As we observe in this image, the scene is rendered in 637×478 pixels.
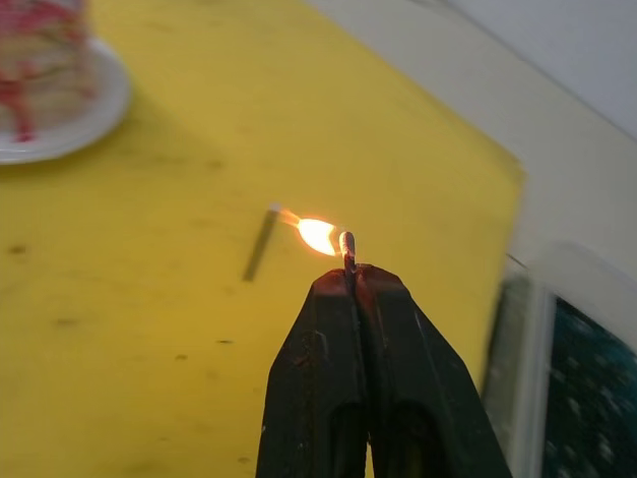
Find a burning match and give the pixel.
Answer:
[345,245]

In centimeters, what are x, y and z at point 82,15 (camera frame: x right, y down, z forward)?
(-10.6, -10.0, 17.4)

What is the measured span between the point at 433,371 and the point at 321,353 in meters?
0.018

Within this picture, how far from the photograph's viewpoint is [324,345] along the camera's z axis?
0.066 meters

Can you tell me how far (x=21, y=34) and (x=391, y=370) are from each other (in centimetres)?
19.2

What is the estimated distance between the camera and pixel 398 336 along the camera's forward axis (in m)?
0.067

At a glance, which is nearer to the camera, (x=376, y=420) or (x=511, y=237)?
(x=376, y=420)

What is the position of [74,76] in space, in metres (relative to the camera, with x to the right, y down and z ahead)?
(-0.116, -0.077, 0.185)

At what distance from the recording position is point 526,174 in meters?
0.381

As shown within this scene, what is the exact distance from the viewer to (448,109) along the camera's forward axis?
38.1cm

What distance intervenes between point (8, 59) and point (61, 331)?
11.4cm

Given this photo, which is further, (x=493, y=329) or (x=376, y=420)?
(x=493, y=329)

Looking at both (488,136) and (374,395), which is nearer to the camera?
(374,395)

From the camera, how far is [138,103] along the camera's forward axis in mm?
241

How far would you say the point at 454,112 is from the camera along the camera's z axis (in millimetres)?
381

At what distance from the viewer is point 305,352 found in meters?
0.067

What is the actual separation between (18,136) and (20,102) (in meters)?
0.019

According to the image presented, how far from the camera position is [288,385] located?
6.2 cm
